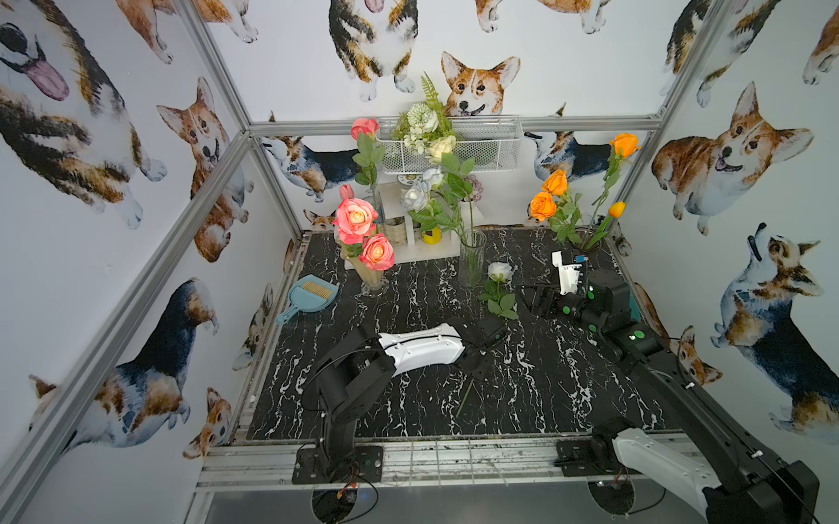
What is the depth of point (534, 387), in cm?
86.5
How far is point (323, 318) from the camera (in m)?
1.007
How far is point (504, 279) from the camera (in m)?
1.066
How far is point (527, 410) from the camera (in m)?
0.832
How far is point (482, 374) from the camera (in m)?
0.783
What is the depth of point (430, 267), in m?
1.137
